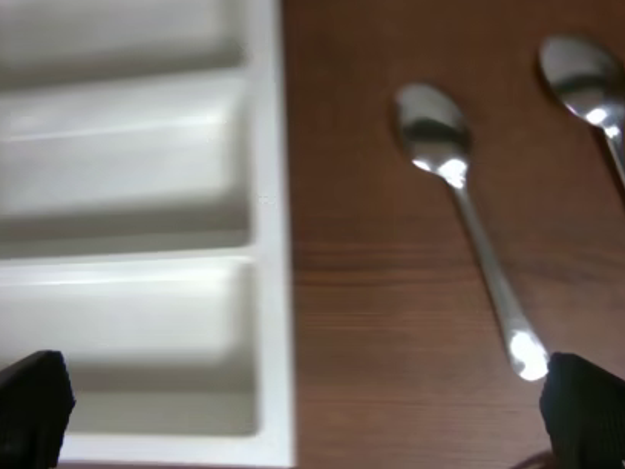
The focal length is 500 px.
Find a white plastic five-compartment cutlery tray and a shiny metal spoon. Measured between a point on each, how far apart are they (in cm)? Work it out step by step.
White plastic five-compartment cutlery tray: pixel (51, 213), depth ~ 34.6 cm
Shiny metal spoon: pixel (435, 137), depth ~ 31.1 cm
Offset across the image ~ 26.4 cm
Depth offset = 34.6 - 31.1 = 3.5 cm
Distance = sqrt(offset across the image**2 + depth offset**2) = sqrt(26.4**2 + 3.5**2) = 26.6 cm
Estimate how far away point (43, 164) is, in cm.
35.1
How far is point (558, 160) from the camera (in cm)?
30.1
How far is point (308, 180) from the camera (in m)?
0.32
